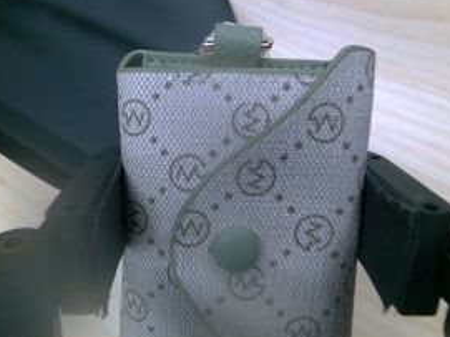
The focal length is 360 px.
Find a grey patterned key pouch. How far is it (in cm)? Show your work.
Location: (246, 123)
Endpoints: (127, 185), (361, 185)
Apparent span = 361 − 127 = 234 px
Physical span ≈ 5.0 cm
Depth = focal length × physical span / apparent span = 360 × 5.0 / 234 = 7.7 cm
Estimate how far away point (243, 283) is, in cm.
7.8
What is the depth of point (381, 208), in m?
0.076
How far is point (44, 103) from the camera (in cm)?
24.0
